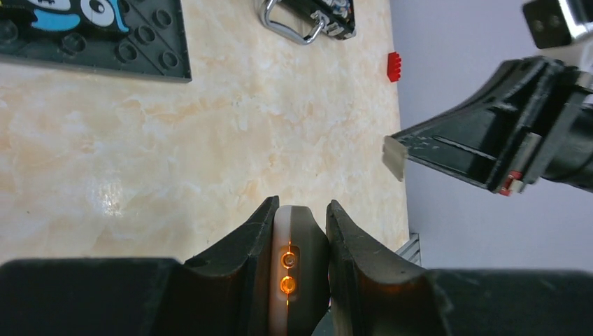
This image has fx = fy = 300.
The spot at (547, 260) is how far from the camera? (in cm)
66.6 centimeters
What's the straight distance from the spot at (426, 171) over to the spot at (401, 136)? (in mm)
623 millimeters
